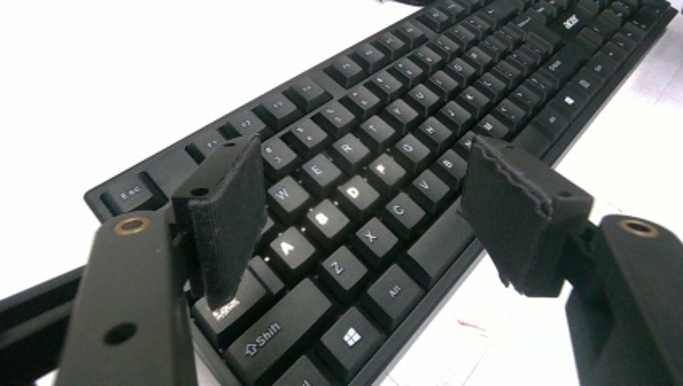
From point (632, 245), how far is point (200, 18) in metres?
0.254

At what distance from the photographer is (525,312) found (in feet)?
0.505

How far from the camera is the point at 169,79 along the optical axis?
0.646 ft

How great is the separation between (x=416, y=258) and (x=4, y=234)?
0.167 meters

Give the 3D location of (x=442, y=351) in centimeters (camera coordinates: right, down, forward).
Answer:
(4.1, 6.4, 14.1)

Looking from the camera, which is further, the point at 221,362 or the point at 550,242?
the point at 221,362

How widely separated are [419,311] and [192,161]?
4.44 inches

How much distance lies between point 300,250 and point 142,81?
14.0 centimetres

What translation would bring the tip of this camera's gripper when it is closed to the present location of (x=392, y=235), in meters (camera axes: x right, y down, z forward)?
(0.016, 0.022, 0.036)

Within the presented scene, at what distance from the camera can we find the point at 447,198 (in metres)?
0.159

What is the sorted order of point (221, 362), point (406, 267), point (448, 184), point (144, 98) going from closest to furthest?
point (221, 362) → point (406, 267) → point (448, 184) → point (144, 98)

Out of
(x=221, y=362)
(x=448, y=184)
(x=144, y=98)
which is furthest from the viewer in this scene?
(x=144, y=98)

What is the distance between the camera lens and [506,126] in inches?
7.44

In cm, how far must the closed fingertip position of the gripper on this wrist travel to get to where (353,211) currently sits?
4.3

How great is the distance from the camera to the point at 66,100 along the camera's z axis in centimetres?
17.9

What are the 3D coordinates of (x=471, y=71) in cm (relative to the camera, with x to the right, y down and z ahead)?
(7.5, -7.1, 20.3)

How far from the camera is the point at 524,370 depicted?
141 millimetres

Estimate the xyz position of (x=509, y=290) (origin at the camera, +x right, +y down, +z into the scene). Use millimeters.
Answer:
(76, 44, 158)

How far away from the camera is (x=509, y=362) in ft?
0.465

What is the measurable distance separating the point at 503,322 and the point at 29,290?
0.158m

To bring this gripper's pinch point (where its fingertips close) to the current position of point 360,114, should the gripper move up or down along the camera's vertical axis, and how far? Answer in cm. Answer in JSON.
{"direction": "up", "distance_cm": 3.5}

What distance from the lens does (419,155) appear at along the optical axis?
0.166m

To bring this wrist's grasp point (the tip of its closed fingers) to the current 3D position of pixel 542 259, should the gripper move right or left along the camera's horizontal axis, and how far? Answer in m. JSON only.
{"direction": "right", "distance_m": 0.041}

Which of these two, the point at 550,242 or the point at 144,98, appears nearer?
the point at 550,242

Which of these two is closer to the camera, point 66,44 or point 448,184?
point 448,184

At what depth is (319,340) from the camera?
0.122 meters

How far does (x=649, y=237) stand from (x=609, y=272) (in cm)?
1.5
